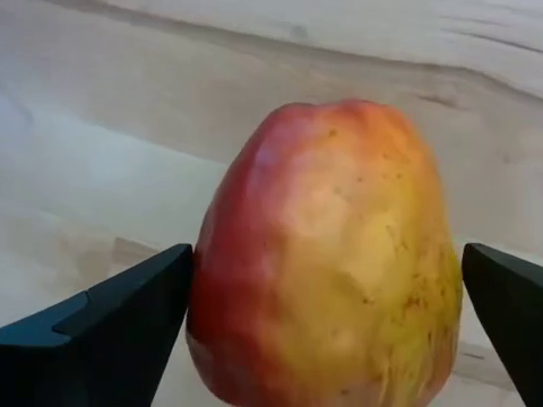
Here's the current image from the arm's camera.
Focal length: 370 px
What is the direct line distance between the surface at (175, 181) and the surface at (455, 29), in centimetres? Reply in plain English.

I'd say 12.4 centimeters.

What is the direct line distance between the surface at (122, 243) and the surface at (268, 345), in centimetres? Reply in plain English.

I'd say 11.5 centimeters.

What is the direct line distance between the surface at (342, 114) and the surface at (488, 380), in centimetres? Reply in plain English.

I'd say 12.6 centimeters.

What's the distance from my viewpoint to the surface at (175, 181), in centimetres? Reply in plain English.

About 16.1 centimeters from the camera.

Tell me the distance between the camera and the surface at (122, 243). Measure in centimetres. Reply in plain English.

17.2 centimeters, roughly.

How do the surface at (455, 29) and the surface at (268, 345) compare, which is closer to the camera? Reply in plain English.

The surface at (268, 345), I think.

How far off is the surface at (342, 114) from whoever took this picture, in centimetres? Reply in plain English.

About 9.0 centimeters from the camera.

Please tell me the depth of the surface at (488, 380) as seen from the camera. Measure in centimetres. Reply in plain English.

Roughly 14.0 centimeters.

